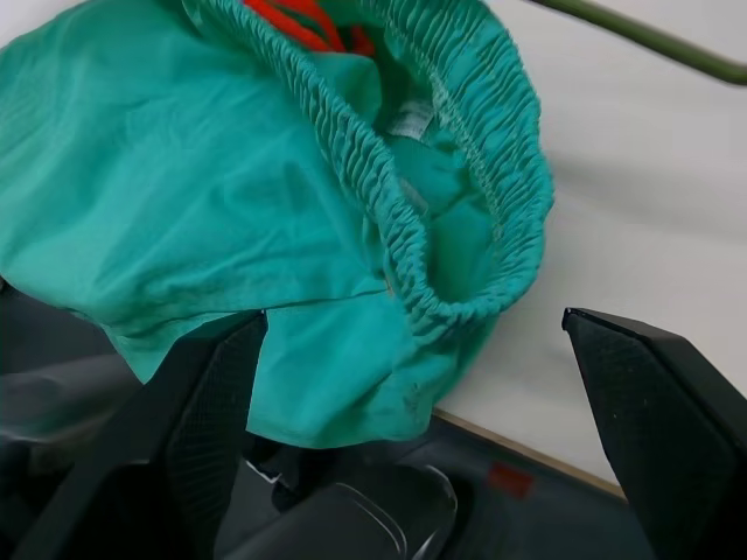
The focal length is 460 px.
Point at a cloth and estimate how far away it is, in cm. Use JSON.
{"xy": [203, 169], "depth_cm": 18.0}
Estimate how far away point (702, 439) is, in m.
0.064
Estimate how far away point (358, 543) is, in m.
0.278
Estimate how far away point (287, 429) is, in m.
0.144
